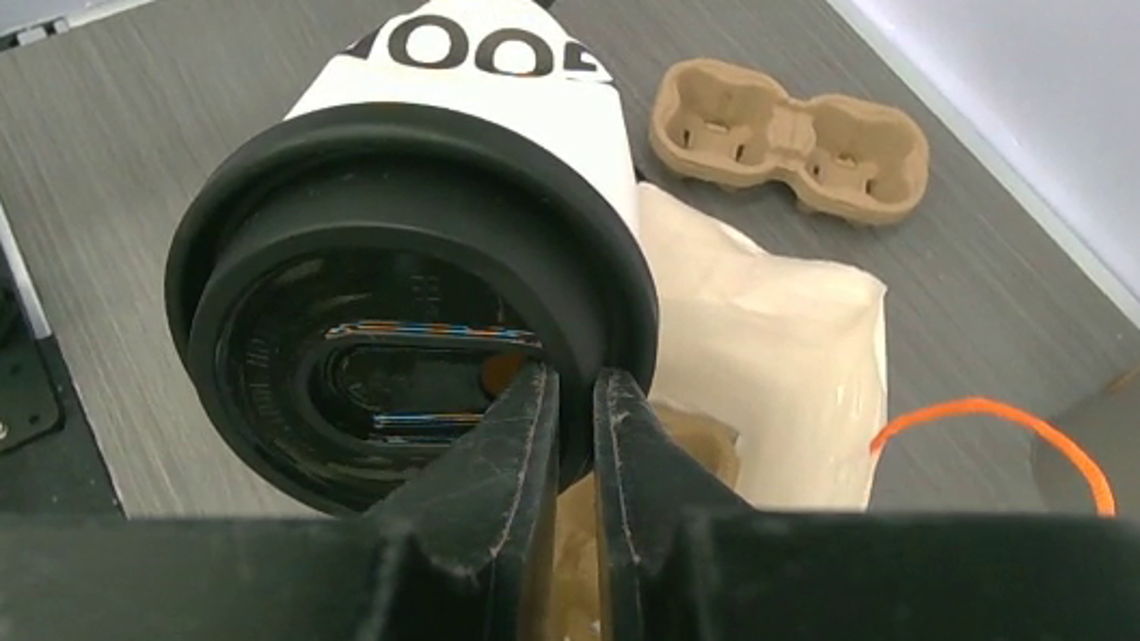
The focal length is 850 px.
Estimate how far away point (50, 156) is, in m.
0.640
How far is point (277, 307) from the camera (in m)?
0.138
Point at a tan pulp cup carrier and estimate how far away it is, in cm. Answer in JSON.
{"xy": [728, 126], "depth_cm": 68.8}
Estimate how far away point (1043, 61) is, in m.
0.678
